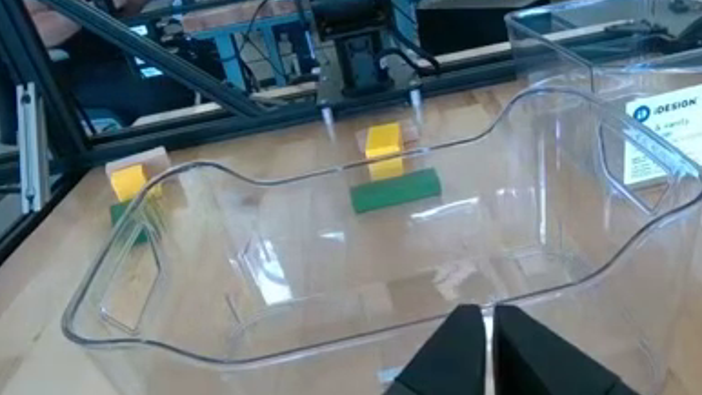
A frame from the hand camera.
Question: Estimate the distance between the camera and point 60,392. No need to be exact.
Answer: Close to 0.37 meters.

Question: how far away is point 46,315 from the camera in this shot
No need to be exact.
Answer: Roughly 0.46 meters.

Question: Which is nearer to the camera, would you say: point 653,384 or point 268,177?
Answer: Point 653,384 is closest.

Question: So which is further, point 381,264 or point 70,181?
Answer: My answer is point 70,181.

Question: How far back from the lens is point 131,386? No need to be exact.
Answer: Approximately 0.27 meters.

